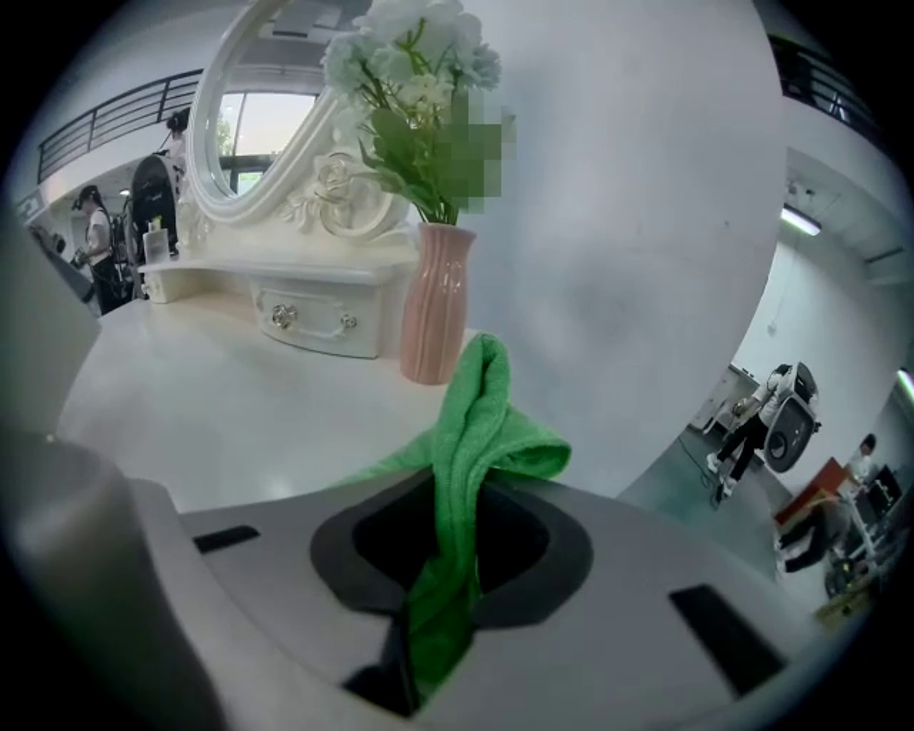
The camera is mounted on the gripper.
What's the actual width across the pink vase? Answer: roughly 5 centimetres
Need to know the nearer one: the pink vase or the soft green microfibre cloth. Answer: The soft green microfibre cloth is closest.
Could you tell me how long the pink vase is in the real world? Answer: Maybe 13 centimetres.
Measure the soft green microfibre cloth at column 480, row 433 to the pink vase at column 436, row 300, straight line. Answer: Approximately 10 centimetres.
